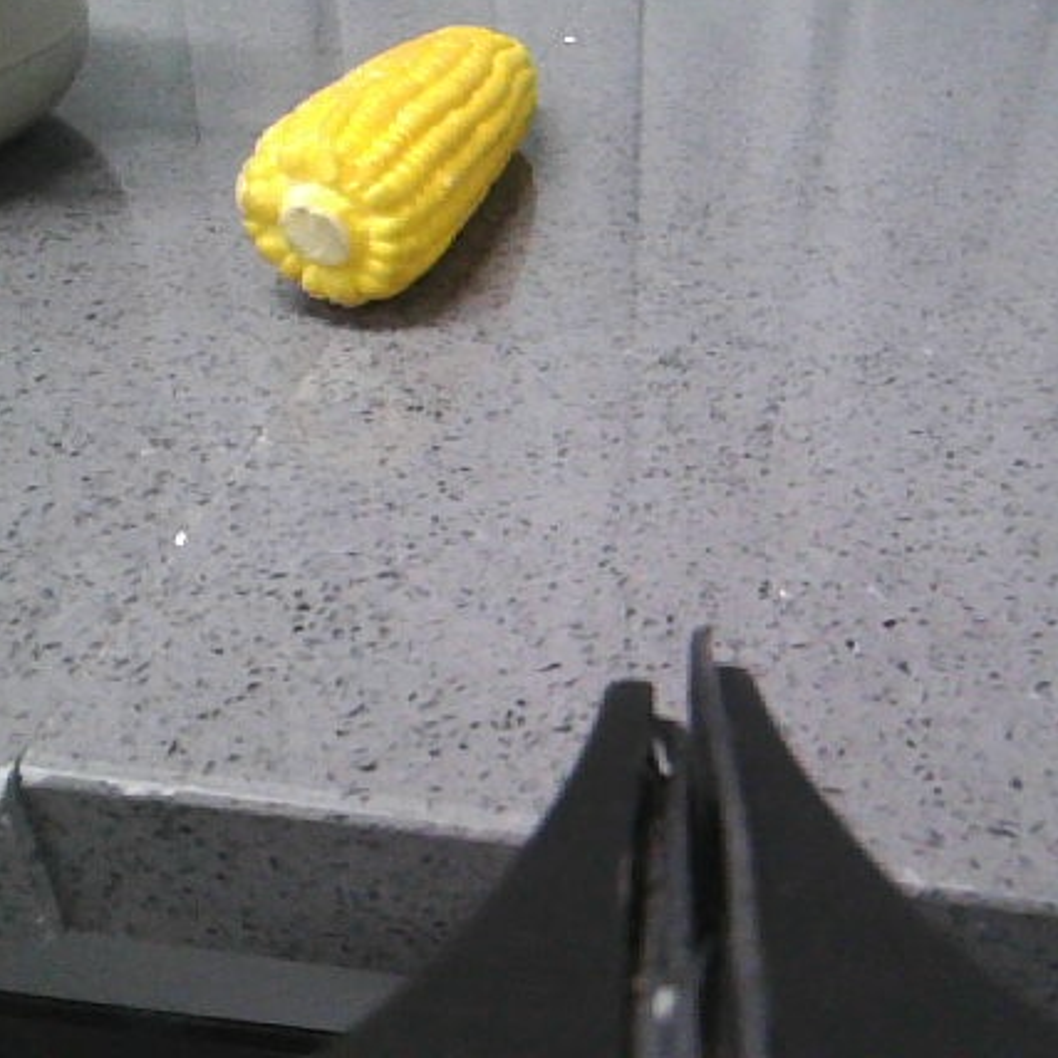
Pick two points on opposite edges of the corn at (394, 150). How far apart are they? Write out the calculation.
Real size: about 4.7 cm
Edge pixels: (330, 86), (465, 221)
Apparent size = sqrt((465 - 330)^2 + (221 - 86)^2) = 191 px
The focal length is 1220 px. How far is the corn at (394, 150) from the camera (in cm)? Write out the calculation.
Distance = focal length * real size / apparent size = 1220 * 4.7 / 191 = 30.0 cm
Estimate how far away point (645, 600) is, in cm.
22.5
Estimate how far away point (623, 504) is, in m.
0.250
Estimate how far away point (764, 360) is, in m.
0.305
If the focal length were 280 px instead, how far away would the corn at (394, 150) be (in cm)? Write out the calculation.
Distance = focal length * real size / apparent size = 280 * 4.7 / 191 = 6.9 cm
